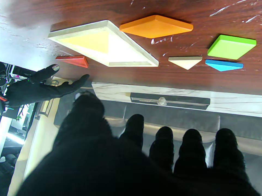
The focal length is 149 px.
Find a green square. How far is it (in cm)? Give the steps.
Location: (231, 46)
Edges: (211, 44), (249, 50)
Apparent size = sqrt((249 - 211)^2 + (50 - 44)^2) = 38 px
Actual size: about 5.1 cm
Depth = focal length * actual size / apparent size = 149 * 5.1 / 38 = 20.0 cm
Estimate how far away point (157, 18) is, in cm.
17.5
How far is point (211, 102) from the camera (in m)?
0.568
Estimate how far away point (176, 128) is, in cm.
62.8
